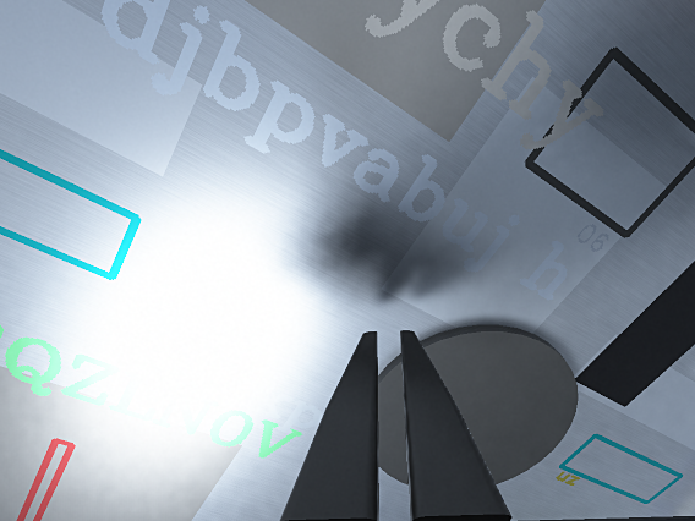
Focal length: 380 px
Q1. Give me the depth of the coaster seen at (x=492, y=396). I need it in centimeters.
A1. 14.2 centimeters

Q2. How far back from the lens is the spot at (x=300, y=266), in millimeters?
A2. 122 millimeters

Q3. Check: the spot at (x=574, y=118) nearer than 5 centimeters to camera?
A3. Nope

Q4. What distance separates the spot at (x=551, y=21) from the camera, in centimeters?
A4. 9.1 centimeters

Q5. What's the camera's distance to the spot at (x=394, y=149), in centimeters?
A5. 10.6 centimeters

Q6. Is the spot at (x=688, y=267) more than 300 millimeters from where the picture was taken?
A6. Nope

